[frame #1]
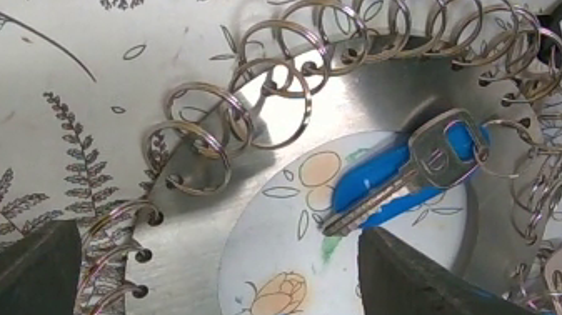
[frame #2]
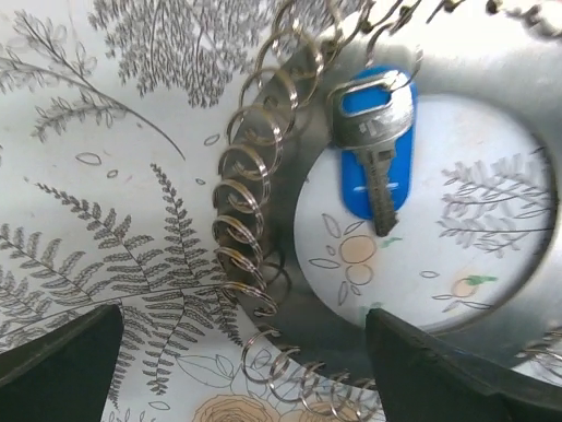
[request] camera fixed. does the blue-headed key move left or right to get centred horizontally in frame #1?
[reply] left
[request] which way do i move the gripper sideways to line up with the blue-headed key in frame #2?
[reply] right
